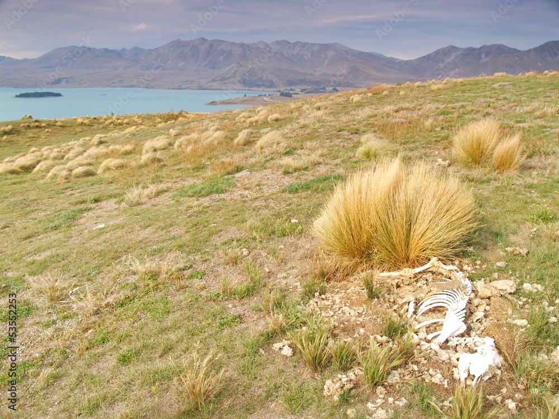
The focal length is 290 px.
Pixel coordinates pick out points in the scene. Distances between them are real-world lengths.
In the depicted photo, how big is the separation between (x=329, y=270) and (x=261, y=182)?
4.60 m

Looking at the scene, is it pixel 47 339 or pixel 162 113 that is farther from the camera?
pixel 162 113

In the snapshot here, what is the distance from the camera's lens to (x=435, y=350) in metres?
2.42

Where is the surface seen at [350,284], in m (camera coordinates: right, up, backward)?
(0.83, -0.87, -3.44)

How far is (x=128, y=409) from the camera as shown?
2.24 meters

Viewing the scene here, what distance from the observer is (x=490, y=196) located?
5.16 metres

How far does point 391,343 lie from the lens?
2.50 meters

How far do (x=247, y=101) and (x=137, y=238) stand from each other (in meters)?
73.2

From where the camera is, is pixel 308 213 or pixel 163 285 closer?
pixel 163 285

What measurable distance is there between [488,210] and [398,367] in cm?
348

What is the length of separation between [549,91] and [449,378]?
18.4 metres

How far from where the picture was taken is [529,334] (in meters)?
2.32

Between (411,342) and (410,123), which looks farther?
(410,123)

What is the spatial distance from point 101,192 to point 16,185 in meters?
5.55

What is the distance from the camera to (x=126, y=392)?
2385mm

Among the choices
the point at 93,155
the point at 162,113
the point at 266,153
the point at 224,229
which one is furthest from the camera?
the point at 162,113

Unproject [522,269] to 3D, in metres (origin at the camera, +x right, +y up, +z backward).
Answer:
(2.58, -0.64, -3.13)

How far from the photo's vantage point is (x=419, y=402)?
2055 mm

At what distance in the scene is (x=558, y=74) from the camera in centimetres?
2081

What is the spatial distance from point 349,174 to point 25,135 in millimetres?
35088

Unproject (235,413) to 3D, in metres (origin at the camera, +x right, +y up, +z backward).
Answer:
(-0.33, -1.50, -2.16)

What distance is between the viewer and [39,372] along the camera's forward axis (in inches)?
106

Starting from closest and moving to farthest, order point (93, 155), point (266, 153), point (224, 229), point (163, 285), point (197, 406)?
1. point (197, 406)
2. point (163, 285)
3. point (224, 229)
4. point (266, 153)
5. point (93, 155)
